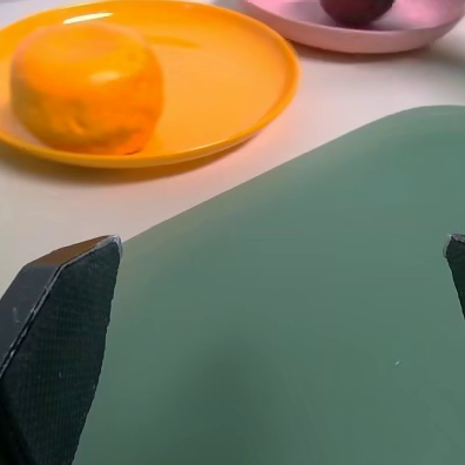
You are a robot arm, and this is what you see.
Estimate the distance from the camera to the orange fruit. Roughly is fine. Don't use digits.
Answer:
twenty-one centimetres
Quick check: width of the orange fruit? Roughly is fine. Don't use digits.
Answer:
seven centimetres
